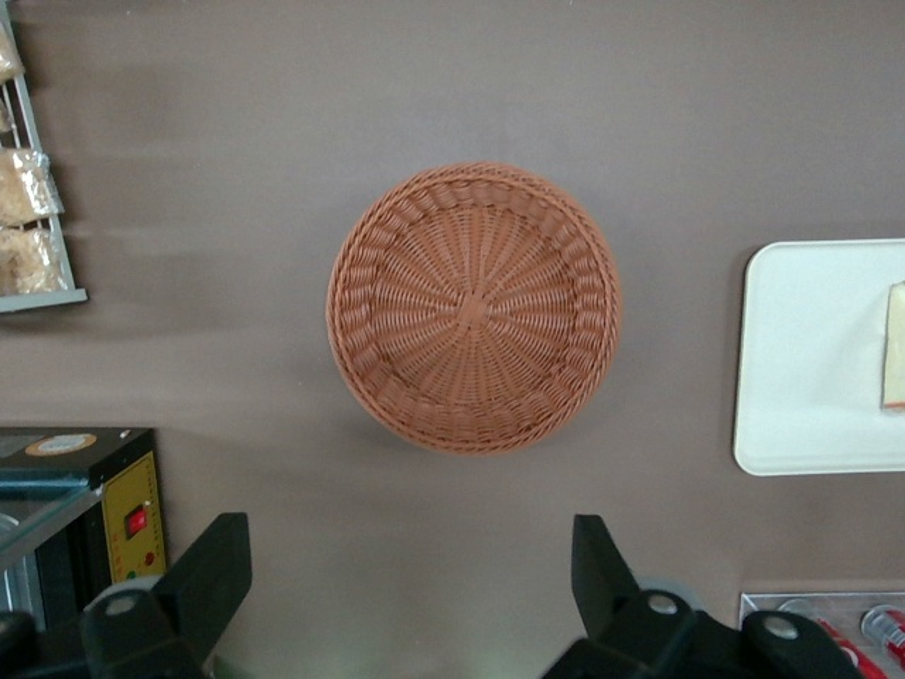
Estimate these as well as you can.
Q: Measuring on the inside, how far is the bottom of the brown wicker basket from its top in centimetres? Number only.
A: 4.7
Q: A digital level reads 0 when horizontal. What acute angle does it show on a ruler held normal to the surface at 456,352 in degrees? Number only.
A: 90
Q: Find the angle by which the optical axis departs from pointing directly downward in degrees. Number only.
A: 10
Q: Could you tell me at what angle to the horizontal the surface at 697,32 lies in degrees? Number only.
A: 0
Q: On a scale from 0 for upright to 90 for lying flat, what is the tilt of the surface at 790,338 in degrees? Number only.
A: 90
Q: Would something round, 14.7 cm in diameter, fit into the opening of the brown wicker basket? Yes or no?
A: yes
